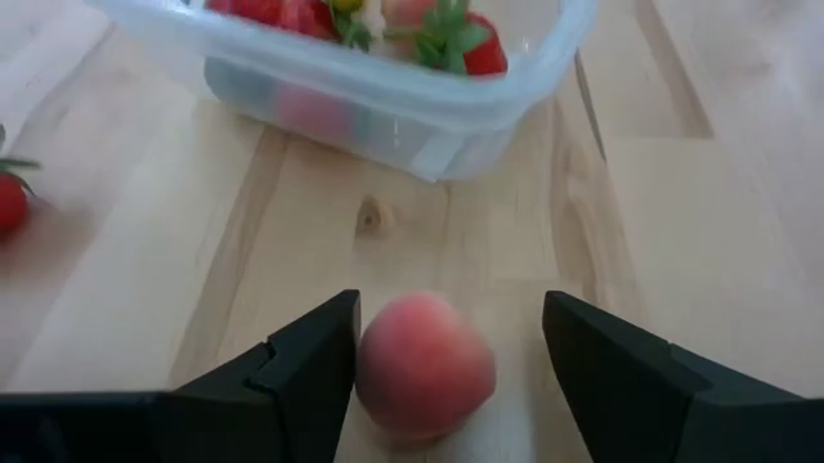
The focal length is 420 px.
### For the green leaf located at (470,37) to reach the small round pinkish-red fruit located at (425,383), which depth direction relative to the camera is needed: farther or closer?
closer

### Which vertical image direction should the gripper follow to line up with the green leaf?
up

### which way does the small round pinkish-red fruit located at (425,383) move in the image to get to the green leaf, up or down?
up

